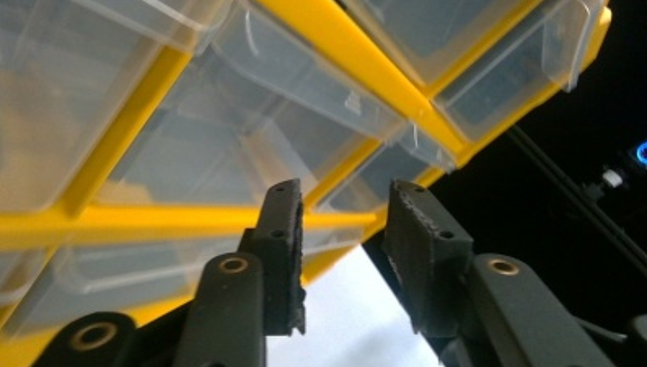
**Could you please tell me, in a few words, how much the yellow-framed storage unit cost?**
The photo can't show its price

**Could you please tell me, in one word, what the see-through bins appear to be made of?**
Plastic

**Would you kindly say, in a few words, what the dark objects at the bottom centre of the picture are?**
Black gripper jaws

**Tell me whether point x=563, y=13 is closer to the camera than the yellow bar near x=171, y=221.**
nope

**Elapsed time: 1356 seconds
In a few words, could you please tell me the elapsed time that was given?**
1356 seconds

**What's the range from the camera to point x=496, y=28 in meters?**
0.170 meters

